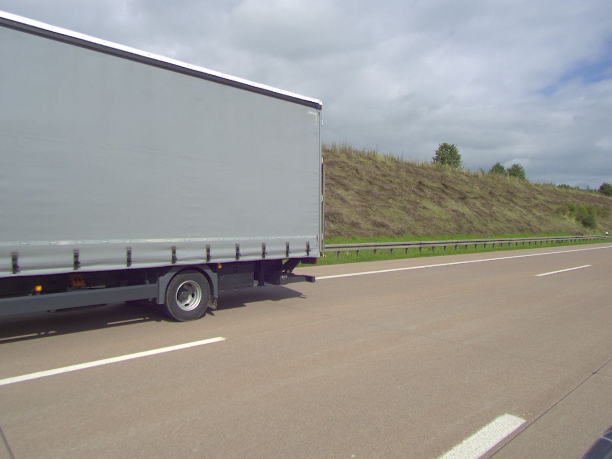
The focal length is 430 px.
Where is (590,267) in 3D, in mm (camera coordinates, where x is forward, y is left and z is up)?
(16293, -10078, -1307)

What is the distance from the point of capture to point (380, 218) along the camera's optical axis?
101 ft

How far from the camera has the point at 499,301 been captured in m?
9.01

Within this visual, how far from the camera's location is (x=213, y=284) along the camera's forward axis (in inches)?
279

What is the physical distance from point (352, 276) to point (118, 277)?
8.05m

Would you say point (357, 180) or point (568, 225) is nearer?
point (357, 180)

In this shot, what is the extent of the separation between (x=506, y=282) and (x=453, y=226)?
25626 millimetres

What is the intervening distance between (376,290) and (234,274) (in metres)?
4.14

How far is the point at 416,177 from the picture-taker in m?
44.9

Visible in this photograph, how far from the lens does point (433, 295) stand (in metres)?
9.65

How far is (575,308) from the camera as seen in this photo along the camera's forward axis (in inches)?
325

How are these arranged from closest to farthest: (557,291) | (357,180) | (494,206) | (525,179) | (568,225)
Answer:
(557,291)
(357,180)
(494,206)
(568,225)
(525,179)

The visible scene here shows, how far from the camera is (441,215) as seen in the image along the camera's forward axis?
3745cm

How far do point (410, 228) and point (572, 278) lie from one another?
18.7 m

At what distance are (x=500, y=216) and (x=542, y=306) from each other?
4135 centimetres

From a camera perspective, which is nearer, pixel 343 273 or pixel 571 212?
pixel 343 273

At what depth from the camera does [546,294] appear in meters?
9.85

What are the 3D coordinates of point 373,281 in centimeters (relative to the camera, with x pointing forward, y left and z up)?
(1191, -179, -135)

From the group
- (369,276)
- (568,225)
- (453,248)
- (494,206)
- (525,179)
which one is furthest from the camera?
(525,179)

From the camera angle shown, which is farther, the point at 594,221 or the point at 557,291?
the point at 594,221

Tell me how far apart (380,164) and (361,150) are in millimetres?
2724

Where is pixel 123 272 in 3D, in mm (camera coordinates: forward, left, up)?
(6005, 2631, -601)

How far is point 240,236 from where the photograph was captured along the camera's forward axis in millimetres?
7179
